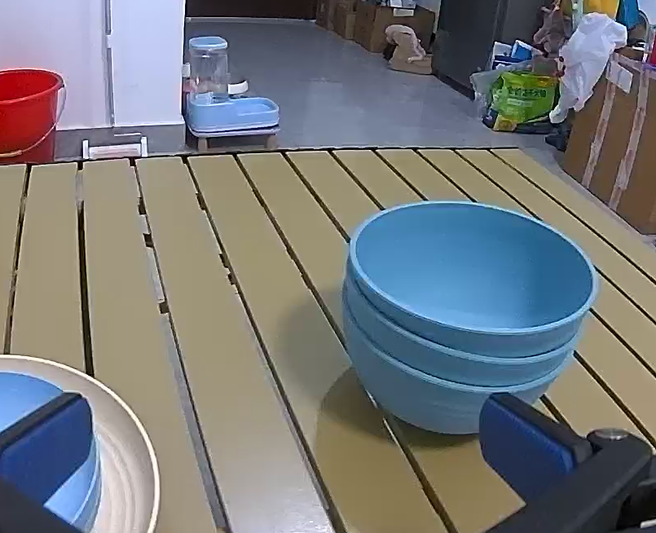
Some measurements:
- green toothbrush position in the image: not found
- the point at (x=282, y=420) camera depth: 359 mm
- range to the cream plate: 291 mm
